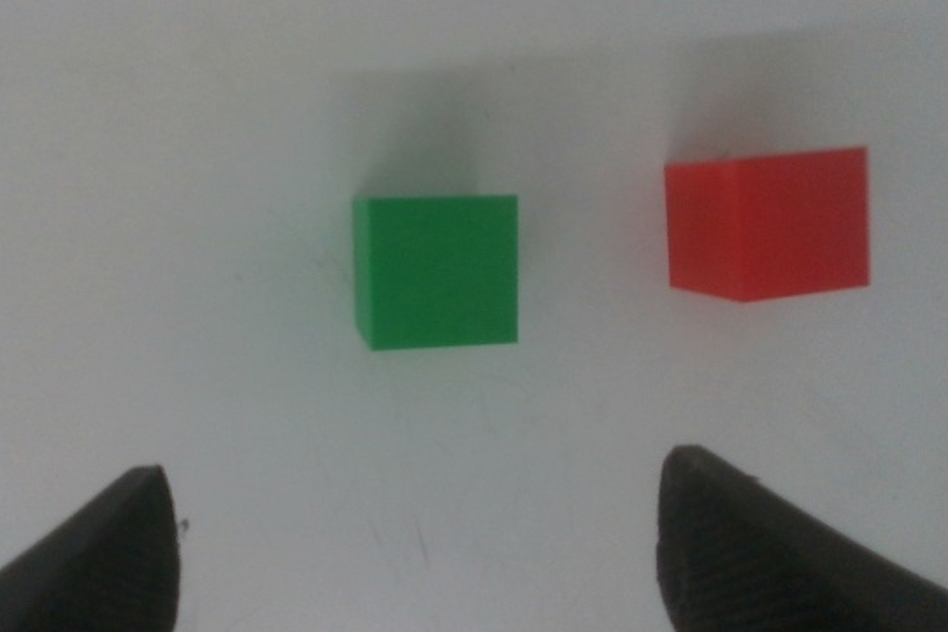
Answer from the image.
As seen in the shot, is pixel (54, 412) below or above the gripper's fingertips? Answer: above
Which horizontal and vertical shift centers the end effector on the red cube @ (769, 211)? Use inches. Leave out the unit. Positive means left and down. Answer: -4.5, -0.5
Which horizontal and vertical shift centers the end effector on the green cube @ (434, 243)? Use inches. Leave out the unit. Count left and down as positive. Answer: -0.3, -0.1
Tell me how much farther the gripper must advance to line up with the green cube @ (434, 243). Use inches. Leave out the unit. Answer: 5.6
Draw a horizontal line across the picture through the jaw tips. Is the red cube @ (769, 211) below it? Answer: no
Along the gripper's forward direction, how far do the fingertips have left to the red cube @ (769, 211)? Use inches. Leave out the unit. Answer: 5.9
